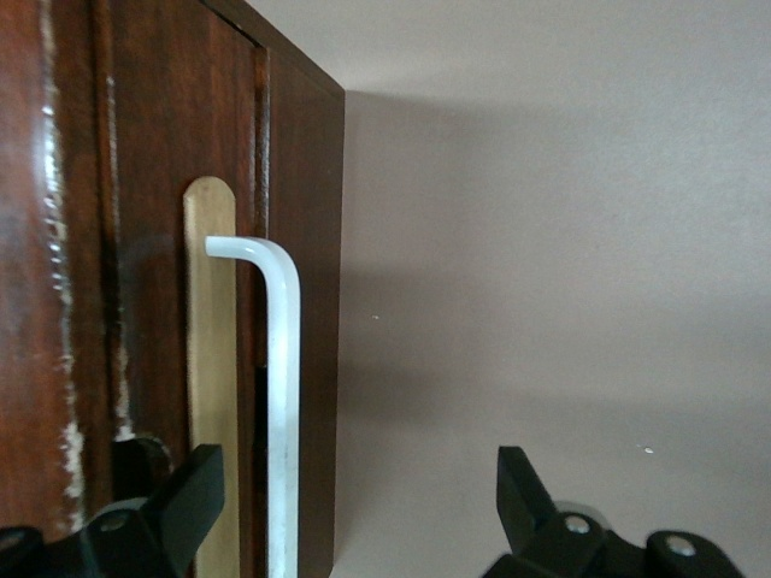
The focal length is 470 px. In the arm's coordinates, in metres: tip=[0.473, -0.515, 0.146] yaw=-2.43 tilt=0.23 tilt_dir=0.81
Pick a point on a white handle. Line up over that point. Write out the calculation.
White handle: at (274, 261)
Where the gripper would land: (427, 361)
Error right in the image: about -0.026 m
Error up in the image: about 0.074 m
Image right, in the arm's axes = (cos(yaw), sin(yaw)) = (cos(-2.43), sin(-2.43)) = (-0.757, -0.653)
Image up, in the arm's axes = (-sin(yaw), cos(yaw)) = (0.653, -0.757)
Move = error right * image right + error up * image up = -0.026 * (-0.757, -0.653) + 0.074 * (0.653, -0.757) = (0.068, -0.039) m
Target = tip + move = (0.473, -0.515) + (0.068, -0.039) = (0.541, -0.554) m
Distance to move = sqrt(0.068^2 + (-0.039)^2) = 0.078 m
Already lined up (within 0.02 m)? 0.078 >= 0.02, so no
